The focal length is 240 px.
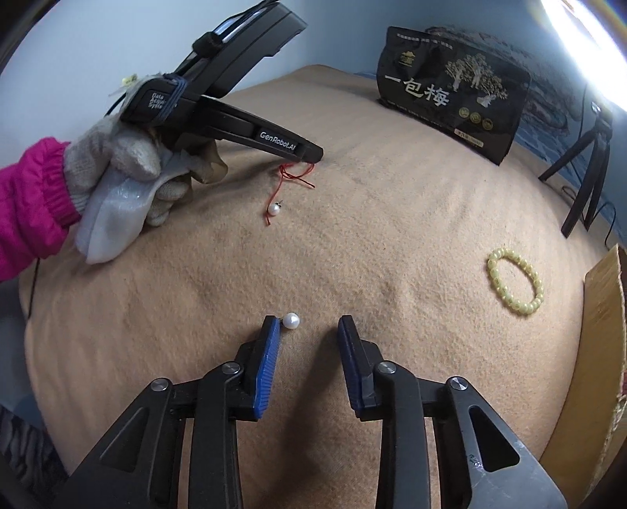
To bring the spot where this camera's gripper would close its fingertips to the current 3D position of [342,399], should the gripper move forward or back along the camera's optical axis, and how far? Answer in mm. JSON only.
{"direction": "back", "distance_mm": 29}

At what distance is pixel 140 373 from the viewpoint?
106mm

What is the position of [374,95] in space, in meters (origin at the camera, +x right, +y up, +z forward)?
(0.118, 0.297, 0.350)

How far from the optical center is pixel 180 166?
0.139m

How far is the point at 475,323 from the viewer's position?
116 millimetres

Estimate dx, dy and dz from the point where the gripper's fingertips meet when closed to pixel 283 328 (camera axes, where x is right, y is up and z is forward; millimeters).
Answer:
(-14, 1, -6)

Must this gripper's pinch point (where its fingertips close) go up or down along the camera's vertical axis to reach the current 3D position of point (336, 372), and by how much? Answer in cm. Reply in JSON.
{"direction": "down", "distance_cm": 1.8}

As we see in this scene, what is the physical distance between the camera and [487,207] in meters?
0.178

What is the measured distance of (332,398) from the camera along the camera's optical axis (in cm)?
10.1

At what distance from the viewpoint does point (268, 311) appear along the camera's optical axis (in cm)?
12.9

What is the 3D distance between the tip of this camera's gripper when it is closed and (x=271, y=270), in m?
0.041

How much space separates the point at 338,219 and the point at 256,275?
6.9 cm

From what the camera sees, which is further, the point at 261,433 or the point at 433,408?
the point at 261,433

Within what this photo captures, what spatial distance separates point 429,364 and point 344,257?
0.081m

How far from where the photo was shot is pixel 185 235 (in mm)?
164

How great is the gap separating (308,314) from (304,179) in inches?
4.64

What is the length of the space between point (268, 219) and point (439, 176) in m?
0.168

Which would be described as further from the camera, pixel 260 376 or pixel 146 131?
pixel 146 131

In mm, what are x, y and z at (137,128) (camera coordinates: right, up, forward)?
(-94, 73, 93)

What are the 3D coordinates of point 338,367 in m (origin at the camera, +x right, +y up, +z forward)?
(0.015, -0.053, 0.110)

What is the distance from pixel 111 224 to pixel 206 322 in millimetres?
100

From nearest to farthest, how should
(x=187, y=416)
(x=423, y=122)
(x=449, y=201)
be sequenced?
(x=187, y=416) < (x=449, y=201) < (x=423, y=122)

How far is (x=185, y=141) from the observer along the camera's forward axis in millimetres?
128

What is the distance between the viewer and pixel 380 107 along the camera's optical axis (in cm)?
31.2

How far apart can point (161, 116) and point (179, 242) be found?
9.6 centimetres

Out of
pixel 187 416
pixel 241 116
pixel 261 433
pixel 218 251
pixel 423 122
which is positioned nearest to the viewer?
pixel 187 416

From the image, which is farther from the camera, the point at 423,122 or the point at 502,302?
the point at 423,122
